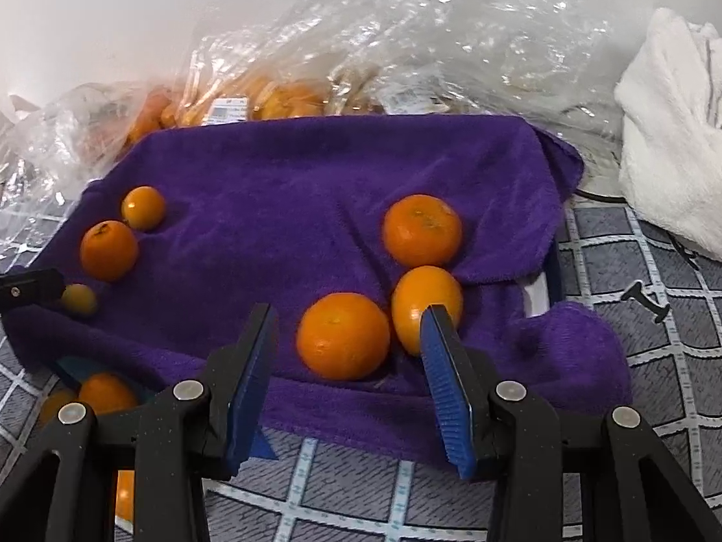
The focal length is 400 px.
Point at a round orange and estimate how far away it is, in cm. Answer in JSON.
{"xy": [342, 334], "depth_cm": 15.9}
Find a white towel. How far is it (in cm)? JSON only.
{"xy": [674, 153], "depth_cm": 17.5}
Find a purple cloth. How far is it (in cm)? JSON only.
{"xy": [274, 208], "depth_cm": 27.4}
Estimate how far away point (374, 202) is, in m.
0.259
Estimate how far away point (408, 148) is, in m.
0.277
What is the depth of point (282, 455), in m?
0.149
